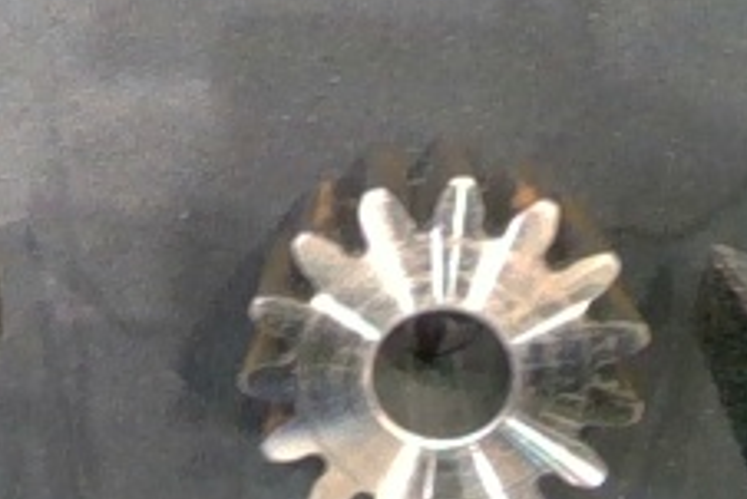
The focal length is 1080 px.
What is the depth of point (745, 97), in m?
0.12
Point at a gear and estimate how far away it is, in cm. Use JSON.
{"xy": [444, 361], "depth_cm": 11.3}
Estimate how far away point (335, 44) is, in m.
0.12
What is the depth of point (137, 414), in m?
0.14
